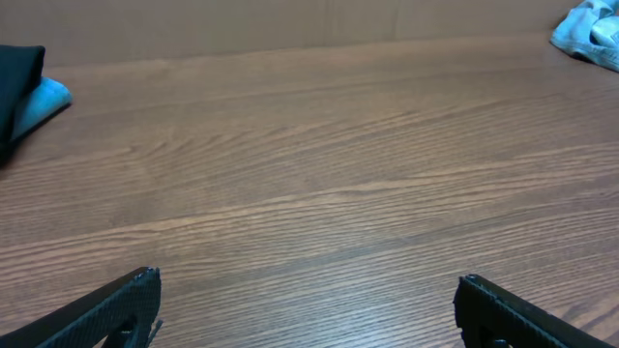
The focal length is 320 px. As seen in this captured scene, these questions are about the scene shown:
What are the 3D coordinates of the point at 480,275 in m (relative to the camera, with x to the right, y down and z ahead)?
(0.139, 0.082, 0.257)

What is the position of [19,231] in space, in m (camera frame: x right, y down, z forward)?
(-0.256, 0.050, 0.274)

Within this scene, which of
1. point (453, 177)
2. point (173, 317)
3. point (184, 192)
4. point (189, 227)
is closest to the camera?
point (173, 317)

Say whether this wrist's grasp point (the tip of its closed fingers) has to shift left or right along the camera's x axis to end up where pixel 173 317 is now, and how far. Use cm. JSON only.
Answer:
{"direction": "left", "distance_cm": 9.8}

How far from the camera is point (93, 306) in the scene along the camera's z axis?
6.8 cm

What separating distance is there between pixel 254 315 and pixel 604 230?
1.078 feet

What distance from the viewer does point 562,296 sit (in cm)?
24.5

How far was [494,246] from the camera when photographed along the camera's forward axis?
0.28m

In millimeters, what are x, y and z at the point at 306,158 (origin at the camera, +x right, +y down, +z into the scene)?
(-5, -19, 358)

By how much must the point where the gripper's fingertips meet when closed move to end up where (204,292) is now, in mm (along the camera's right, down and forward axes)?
(-80, 56, 144)

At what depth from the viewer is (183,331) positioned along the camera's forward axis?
218 mm

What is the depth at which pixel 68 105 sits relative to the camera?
0.43m

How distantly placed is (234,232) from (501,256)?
0.23 m

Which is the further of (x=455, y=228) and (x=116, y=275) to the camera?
(x=455, y=228)

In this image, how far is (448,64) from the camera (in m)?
0.56

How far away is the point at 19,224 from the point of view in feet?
0.92

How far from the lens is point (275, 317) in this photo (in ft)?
0.75

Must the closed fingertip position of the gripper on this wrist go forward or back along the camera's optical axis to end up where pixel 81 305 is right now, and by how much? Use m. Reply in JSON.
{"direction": "back", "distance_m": 0.028}

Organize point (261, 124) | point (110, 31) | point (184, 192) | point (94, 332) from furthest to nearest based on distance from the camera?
point (110, 31)
point (261, 124)
point (184, 192)
point (94, 332)

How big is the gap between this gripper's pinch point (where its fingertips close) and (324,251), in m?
0.18

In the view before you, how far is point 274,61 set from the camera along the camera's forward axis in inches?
21.54

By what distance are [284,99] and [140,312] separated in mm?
397

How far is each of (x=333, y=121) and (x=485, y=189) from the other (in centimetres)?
19.6

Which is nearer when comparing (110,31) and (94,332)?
(94,332)

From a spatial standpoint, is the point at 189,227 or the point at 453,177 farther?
the point at 453,177

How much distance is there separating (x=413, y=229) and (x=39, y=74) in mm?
475

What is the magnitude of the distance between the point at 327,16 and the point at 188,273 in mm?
507
